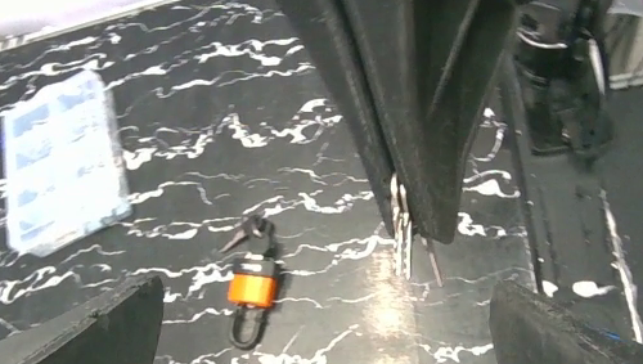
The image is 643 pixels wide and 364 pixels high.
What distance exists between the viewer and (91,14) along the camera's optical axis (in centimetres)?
82.1

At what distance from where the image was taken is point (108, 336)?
0.372 feet

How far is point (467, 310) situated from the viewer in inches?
18.39

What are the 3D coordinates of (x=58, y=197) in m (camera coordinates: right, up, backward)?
(-0.295, -0.018, -0.628)

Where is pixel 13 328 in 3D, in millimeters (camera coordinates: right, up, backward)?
(-342, -163, -610)

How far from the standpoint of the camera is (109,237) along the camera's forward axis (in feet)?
2.045

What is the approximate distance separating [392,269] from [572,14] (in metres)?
0.254

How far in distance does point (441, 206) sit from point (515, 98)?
0.409 meters

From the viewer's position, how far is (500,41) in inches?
6.99

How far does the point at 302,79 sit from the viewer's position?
63.8 cm

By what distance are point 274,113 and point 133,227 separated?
201mm

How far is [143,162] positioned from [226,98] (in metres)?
0.123

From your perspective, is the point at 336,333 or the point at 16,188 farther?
the point at 16,188

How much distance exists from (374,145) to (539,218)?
1.213ft

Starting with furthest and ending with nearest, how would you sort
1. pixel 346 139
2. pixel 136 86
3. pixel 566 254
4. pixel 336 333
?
pixel 136 86 → pixel 346 139 → pixel 336 333 → pixel 566 254

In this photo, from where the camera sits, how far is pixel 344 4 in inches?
5.82

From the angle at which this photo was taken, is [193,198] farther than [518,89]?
Yes

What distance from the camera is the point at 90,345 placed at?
105 mm

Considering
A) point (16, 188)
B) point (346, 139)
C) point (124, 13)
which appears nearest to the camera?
point (346, 139)

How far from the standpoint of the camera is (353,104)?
0.522 feet

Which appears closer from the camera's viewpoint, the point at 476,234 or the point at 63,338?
the point at 63,338

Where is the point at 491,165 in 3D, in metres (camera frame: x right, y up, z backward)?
(0.160, 0.015, -0.521)

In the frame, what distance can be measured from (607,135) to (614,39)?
0.108m
